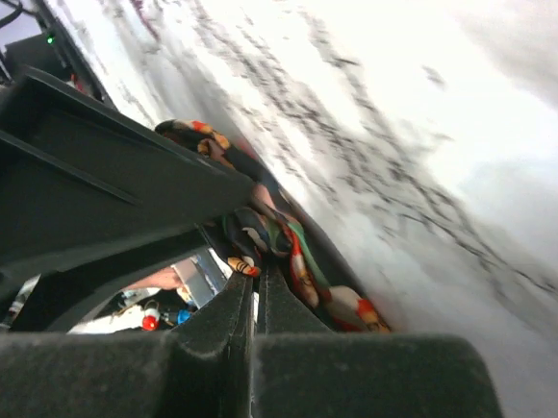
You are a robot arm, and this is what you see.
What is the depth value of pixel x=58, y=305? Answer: 15.4 centimetres.
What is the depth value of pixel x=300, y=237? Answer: 13.0 centimetres.
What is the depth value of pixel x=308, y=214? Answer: 12.5 centimetres.
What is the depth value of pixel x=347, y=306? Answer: 12.2 centimetres.
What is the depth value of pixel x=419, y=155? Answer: 7.0 centimetres.
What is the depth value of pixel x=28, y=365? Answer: 3.2 centimetres.
